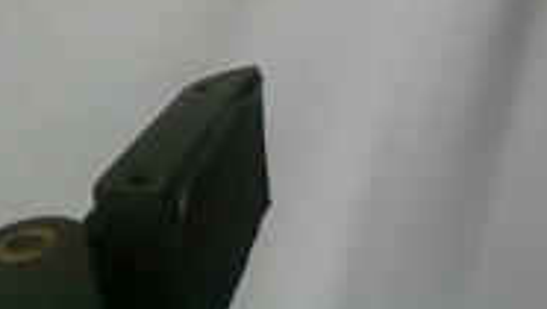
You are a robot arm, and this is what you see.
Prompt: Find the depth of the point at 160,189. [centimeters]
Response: 7.4

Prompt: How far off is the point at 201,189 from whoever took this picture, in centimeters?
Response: 8.1

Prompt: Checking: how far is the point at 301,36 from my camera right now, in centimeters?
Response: 21.0

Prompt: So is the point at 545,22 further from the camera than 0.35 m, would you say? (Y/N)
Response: N.

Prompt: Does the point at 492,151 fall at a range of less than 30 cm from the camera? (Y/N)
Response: Y.

